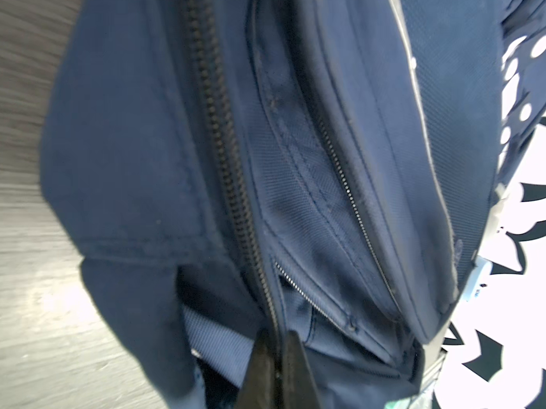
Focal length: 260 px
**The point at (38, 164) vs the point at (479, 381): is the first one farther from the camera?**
No.

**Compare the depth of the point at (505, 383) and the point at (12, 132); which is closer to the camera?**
The point at (12, 132).

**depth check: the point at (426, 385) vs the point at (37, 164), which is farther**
The point at (426, 385).

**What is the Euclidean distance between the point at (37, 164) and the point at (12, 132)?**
1.3 centimetres.

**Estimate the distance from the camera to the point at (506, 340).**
61.5 centimetres.

